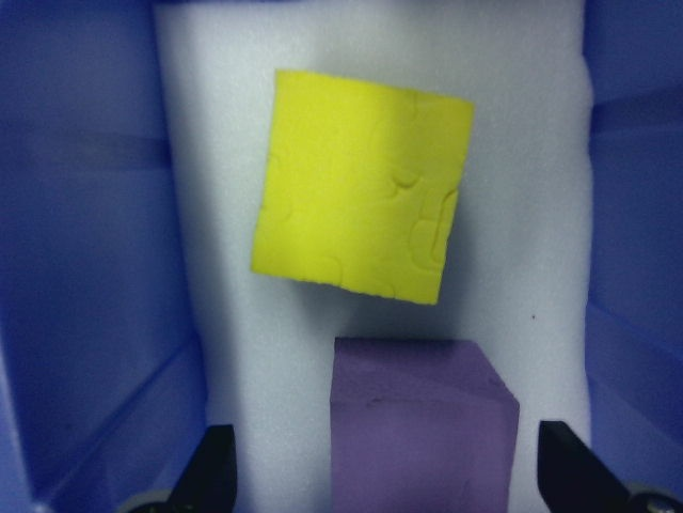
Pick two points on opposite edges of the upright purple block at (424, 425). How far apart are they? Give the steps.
True span ≈ 5.9 cm
Edge pixels: (331, 425), (517, 425)
Span in the image = 517 - 331 = 186 px
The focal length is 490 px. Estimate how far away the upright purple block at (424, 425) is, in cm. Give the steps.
Depth = focal length · true span / span in the image = 490 · 5.9 / 186 = 15.5 cm
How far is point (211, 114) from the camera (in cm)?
20.4
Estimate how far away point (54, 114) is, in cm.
13.3
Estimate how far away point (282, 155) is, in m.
0.149
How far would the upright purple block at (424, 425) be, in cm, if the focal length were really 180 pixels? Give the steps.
Depth = focal length · true span / span in the image = 180 · 5.9 / 186 = 5.7 cm
